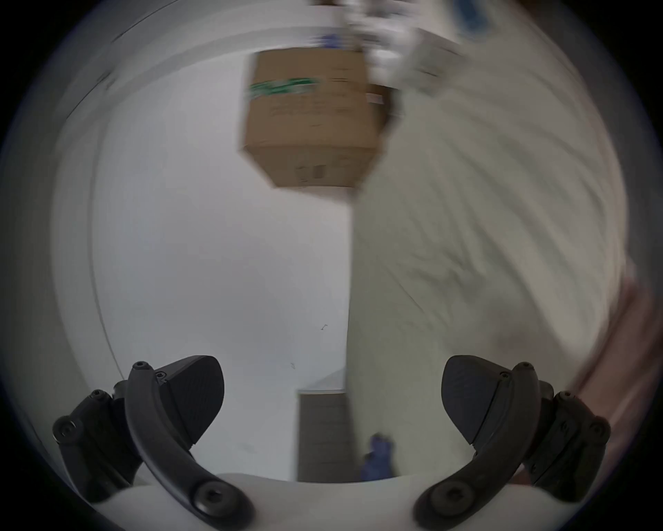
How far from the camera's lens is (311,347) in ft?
4.351

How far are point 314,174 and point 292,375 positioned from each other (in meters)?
1.401

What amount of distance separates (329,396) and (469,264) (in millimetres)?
1459

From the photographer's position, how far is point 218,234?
44.77 inches

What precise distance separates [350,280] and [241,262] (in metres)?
0.716

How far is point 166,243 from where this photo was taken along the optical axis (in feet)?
3.594

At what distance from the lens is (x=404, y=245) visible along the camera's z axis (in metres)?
0.496

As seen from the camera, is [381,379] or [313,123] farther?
[381,379]

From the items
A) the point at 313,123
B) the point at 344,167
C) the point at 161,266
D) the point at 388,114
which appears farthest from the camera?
the point at 161,266

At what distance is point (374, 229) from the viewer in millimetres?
741

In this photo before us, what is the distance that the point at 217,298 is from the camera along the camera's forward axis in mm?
1205

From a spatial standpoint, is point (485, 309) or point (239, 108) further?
point (239, 108)

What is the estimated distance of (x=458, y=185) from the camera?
26.8 centimetres

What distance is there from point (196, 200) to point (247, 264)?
0.588 metres

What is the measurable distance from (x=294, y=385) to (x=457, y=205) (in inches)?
63.24

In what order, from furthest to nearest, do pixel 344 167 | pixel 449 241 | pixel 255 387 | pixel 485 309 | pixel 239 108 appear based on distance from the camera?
pixel 255 387, pixel 239 108, pixel 344 167, pixel 449 241, pixel 485 309

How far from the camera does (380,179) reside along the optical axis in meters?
0.641

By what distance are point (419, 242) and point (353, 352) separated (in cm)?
92.9

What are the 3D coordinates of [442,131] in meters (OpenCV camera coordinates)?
(0.209, -0.254, 0.275)

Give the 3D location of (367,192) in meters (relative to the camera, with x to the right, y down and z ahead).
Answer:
(0.159, -0.322, 0.808)

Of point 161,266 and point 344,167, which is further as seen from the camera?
point 161,266

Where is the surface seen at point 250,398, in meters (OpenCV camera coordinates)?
(-0.707, 1.157, 1.367)

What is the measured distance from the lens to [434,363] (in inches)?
13.18
